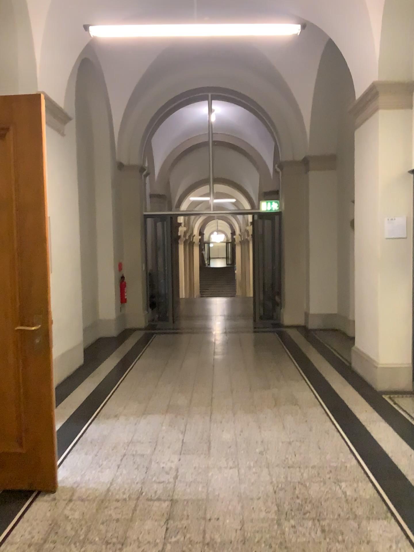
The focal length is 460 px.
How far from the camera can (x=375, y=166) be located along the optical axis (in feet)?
15.2

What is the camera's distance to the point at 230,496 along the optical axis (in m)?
2.70

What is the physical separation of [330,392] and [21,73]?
14.2 ft

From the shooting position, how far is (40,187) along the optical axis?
8.77 feet

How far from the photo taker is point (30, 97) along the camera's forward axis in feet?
8.87

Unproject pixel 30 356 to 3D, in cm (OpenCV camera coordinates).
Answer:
(-106, 48, 275)

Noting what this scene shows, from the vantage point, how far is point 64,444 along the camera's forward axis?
3.45 metres

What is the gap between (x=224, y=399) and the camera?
445 cm

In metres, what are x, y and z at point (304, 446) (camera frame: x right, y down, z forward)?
(0.70, 1.25, 3.36)

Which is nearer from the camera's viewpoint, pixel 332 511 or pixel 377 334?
pixel 332 511

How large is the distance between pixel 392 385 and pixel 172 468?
262cm

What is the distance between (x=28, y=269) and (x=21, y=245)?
144mm

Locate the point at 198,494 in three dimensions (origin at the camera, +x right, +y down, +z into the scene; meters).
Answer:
(-0.06, 1.30, 2.73)

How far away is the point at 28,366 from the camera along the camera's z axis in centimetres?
276

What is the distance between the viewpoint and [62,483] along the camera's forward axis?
9.48ft

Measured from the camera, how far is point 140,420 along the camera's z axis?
154 inches

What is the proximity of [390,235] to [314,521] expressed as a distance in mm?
3035

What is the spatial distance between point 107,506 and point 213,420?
1.44 meters

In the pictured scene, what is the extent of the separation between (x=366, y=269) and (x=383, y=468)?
2.24m
